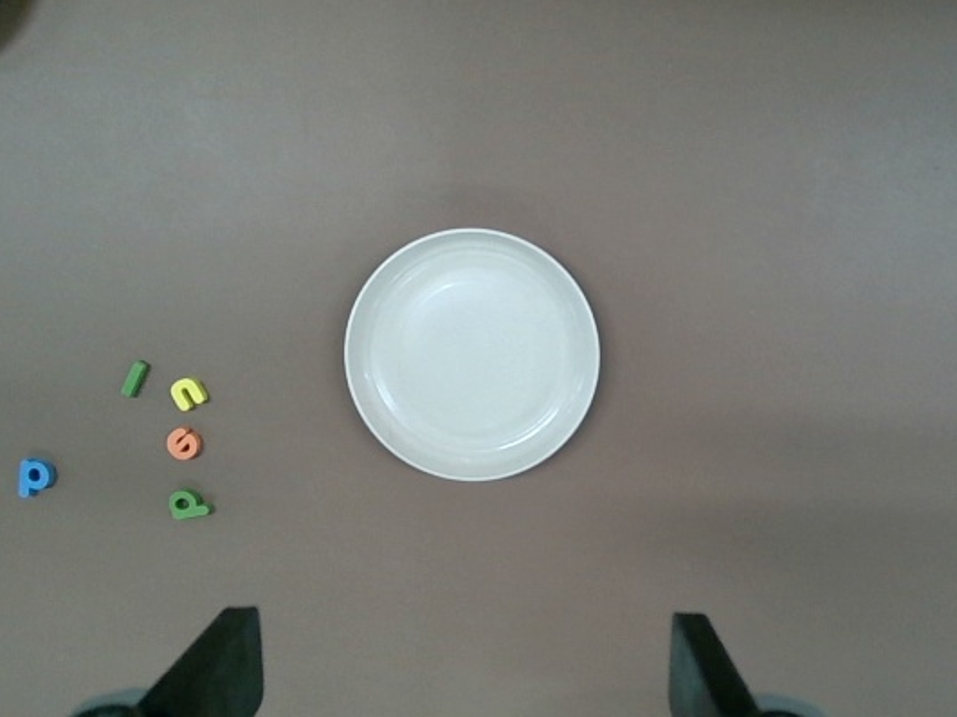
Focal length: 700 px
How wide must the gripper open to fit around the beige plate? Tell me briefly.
About 19.8 centimetres, judging by the image.

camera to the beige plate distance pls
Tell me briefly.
Roughly 56.1 centimetres from the viewpoint.

